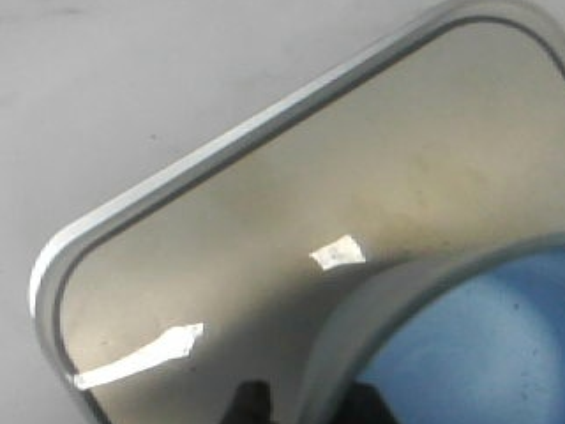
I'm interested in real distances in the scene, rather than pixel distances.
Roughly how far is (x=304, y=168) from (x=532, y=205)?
54 millimetres

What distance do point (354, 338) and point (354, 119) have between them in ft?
0.171

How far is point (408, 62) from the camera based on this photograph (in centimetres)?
20.2

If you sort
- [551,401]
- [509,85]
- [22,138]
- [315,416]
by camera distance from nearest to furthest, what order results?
[315,416]
[551,401]
[509,85]
[22,138]

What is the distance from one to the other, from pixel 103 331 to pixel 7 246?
0.053 m

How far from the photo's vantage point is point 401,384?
18.6 centimetres

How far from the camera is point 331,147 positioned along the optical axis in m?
0.198

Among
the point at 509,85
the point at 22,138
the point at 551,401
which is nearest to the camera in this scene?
the point at 551,401

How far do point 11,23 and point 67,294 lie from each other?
0.279 feet

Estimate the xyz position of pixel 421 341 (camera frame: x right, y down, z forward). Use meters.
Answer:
(0.030, 0.028, 0.186)

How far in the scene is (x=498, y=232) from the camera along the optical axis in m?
0.199

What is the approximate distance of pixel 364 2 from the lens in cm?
24.2

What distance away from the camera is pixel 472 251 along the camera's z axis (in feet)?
0.598

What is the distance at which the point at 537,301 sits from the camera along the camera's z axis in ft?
0.598

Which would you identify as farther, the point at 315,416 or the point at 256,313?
the point at 256,313

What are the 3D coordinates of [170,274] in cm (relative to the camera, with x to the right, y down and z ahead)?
(-2.5, 1.4, 19.4)

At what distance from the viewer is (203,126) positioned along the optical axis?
235 mm

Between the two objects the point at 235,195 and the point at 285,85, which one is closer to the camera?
the point at 235,195

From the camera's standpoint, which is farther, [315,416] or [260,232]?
[260,232]

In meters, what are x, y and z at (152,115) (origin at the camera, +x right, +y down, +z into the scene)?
(-0.035, -0.026, 0.235)

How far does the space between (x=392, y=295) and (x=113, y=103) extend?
99mm

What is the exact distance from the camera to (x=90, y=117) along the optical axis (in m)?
0.235

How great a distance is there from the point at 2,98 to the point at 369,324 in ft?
0.398
